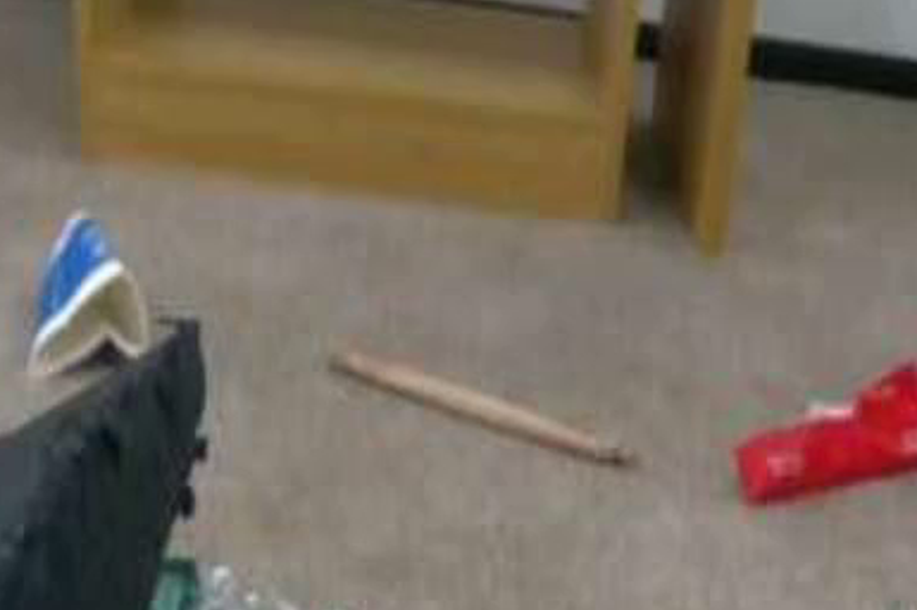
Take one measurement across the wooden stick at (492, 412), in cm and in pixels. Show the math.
Physical size ≈ 25.4 cm
Endpoints: (335, 357), (631, 461)
Size in pixels = sqrt((631 - 335)^2 + (461 - 357)^2) = 314 px
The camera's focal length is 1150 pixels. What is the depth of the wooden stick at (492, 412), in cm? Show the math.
Depth = focal length * physical size / size in pixels = 1150 * 25.4 / 314 = 93.0 cm
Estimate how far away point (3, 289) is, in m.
0.988
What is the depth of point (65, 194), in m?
1.161
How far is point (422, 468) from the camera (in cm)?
86.1
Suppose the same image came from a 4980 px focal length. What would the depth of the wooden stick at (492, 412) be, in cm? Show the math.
Depth = focal length * physical size / size in pixels = 4980 * 25.4 / 314 = 402.8 cm
